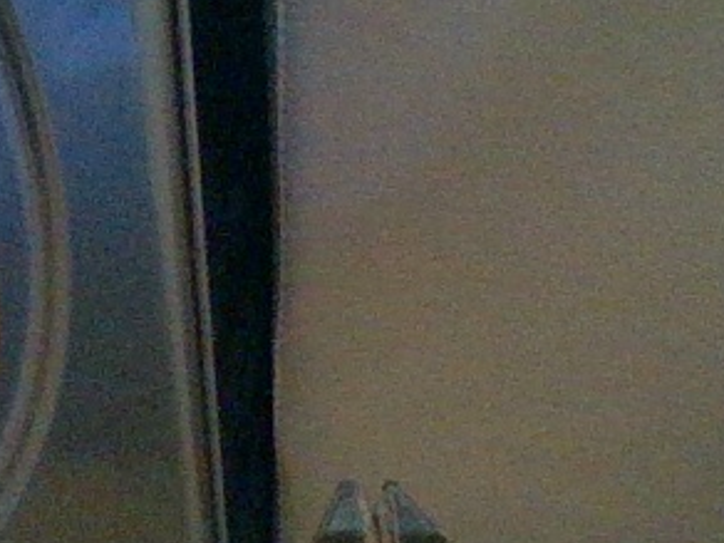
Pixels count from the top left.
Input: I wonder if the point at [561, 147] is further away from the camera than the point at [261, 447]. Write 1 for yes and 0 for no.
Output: 0
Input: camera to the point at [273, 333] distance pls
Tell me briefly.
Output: Somewhere near 15.4 in.
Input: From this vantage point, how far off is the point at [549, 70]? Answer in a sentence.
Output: It's roughly 12.2 in from the lens.
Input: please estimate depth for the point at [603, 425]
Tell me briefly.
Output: 15.2 in, roughly.
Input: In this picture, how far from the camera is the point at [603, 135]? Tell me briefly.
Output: Approximately 12.7 in.
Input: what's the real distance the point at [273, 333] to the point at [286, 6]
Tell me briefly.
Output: Roughly 5.5 in.
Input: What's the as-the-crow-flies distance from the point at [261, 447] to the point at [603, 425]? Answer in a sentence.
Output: It's about 5.4 in.
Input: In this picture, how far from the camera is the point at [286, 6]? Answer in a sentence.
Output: The depth is 11.9 in.
